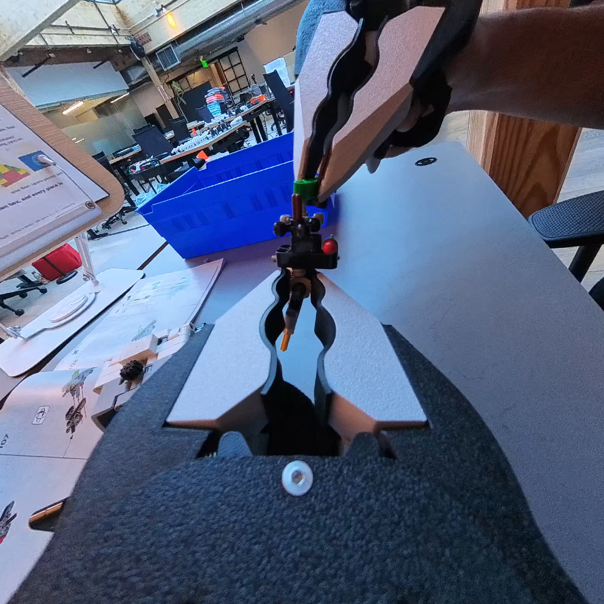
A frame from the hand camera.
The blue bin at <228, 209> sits 370 mm from the camera.
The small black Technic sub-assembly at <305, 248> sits 121 mm from the camera.
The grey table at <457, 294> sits 219 mm from the camera.
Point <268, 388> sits 72 mm from the camera.
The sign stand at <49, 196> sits 348 mm from the camera.
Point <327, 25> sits 138 mm from the camera.
